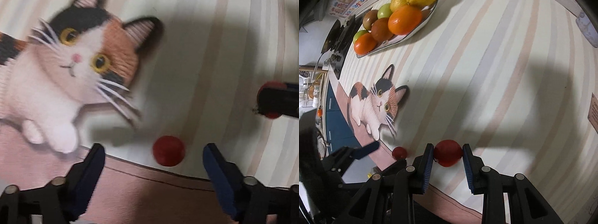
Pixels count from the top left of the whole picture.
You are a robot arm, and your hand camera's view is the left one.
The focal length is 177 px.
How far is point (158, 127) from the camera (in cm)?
14.7
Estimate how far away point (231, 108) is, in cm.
15.4
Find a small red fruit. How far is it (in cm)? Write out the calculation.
Pixel: (168, 151)
Endpoints: (151, 151), (185, 151)
Apparent span = 185 − 151 = 34 px
Physical span ≈ 2.6 cm
Depth = focal length × physical span / apparent span = 177 × 2.6 / 34 = 13.5 cm
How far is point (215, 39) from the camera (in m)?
0.152
